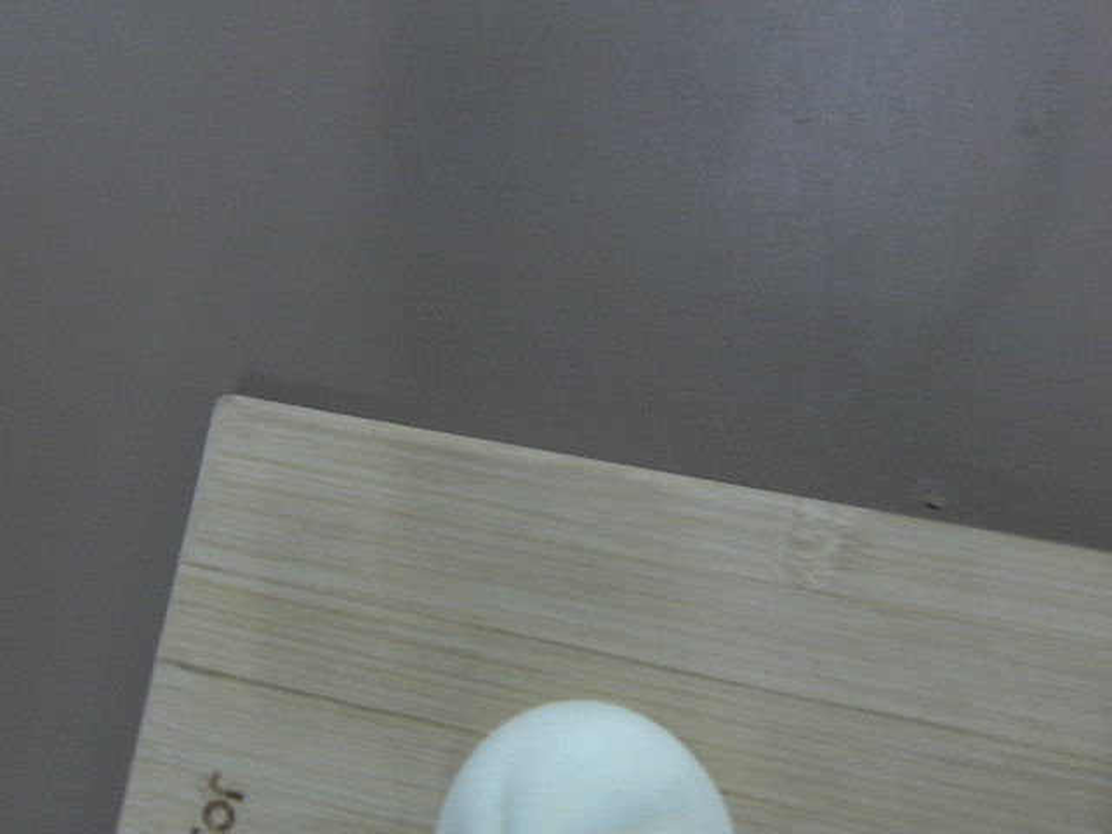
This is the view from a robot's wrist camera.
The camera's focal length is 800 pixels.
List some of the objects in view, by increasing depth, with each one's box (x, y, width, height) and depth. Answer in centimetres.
- white round object: [436, 700, 297, 134]; 15.0 cm
- bamboo cutting board: [120, 398, 992, 436]; 18.4 cm

